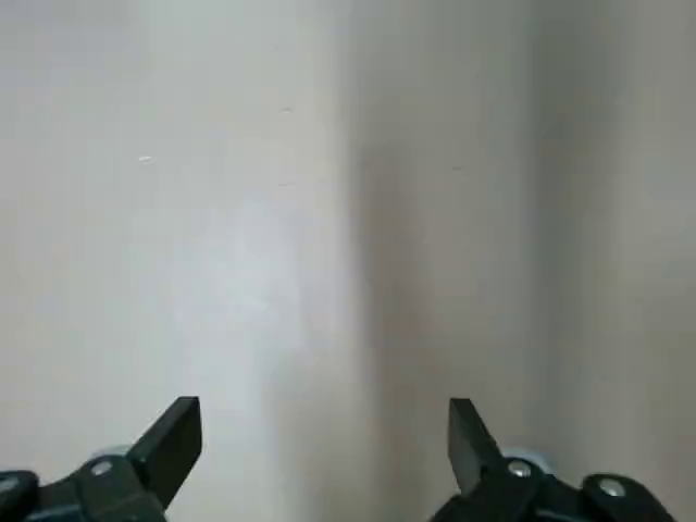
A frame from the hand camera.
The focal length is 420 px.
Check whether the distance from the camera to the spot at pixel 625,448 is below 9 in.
No.
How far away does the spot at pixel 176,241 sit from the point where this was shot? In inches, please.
I'd say 18.5 in.
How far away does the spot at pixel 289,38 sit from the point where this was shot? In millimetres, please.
The depth is 429 mm.
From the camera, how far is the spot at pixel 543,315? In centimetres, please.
I'd say 49.0 cm.
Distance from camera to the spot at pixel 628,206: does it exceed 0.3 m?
Yes.
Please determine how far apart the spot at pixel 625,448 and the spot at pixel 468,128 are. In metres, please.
Just about 0.443 m.
